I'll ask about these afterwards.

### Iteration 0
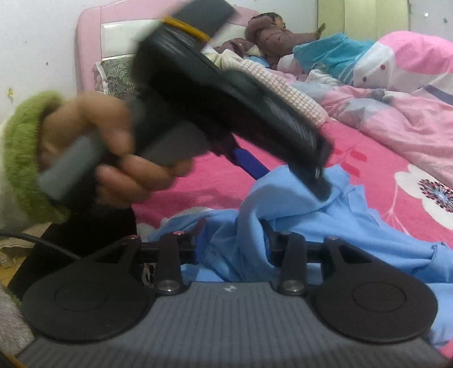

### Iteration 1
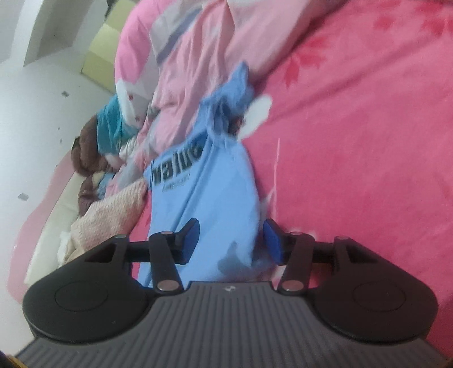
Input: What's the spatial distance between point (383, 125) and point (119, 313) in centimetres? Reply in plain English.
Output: distance from point (383, 125) to point (119, 313) is roughly 18.2 cm
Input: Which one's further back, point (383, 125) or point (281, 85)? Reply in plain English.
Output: Of point (383, 125) and point (281, 85), the more distant from the viewpoint is point (281, 85).
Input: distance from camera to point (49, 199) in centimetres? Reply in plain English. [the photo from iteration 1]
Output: The image puts point (49, 199) at a depth of 106.5 cm.
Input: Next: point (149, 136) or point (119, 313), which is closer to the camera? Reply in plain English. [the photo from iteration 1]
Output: Of point (149, 136) and point (119, 313), nearest the camera position is point (119, 313).
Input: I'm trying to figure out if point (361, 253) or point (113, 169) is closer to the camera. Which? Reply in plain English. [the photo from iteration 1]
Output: Comparing how far point (361, 253) and point (113, 169) are from the camera, the nearer is point (361, 253).
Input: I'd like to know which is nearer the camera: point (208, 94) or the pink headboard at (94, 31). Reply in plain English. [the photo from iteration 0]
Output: Weighing point (208, 94) against the pink headboard at (94, 31) for camera distance, the nearer is point (208, 94).
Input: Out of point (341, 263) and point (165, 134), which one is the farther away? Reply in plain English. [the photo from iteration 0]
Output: As for point (341, 263) and point (165, 134), the farther away is point (165, 134).
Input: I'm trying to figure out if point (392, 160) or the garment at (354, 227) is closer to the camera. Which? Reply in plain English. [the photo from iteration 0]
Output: Of point (392, 160) and the garment at (354, 227), the lower depth value goes to the garment at (354, 227).
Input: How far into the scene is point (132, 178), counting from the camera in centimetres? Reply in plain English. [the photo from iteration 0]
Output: The image puts point (132, 178) at a depth of 13.0 cm.
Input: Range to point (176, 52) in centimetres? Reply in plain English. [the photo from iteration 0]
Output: By my estimate, point (176, 52) is 10.6 cm from the camera.
